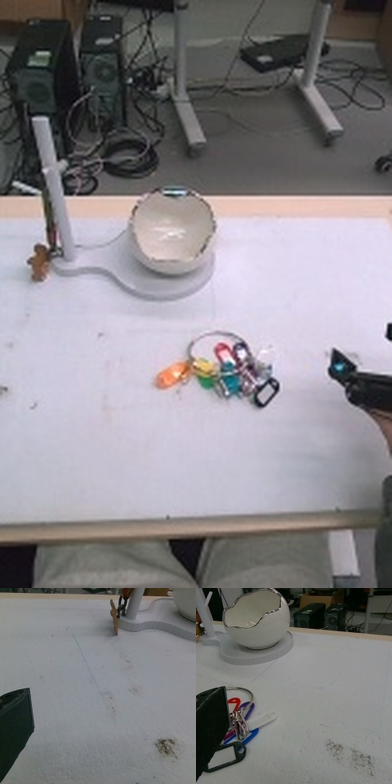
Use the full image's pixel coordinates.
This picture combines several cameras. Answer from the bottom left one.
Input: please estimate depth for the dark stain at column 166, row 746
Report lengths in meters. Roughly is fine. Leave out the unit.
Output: 0.17
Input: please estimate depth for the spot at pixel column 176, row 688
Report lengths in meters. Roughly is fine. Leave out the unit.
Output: 0.23
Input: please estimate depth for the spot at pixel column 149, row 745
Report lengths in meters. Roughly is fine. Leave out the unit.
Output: 0.17
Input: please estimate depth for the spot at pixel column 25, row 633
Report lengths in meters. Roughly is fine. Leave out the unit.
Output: 0.27
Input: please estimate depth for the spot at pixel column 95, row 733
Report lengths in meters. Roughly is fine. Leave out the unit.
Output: 0.17
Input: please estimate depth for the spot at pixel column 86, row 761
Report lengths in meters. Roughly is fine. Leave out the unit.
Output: 0.15
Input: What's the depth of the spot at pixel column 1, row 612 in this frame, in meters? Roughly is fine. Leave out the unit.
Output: 0.30
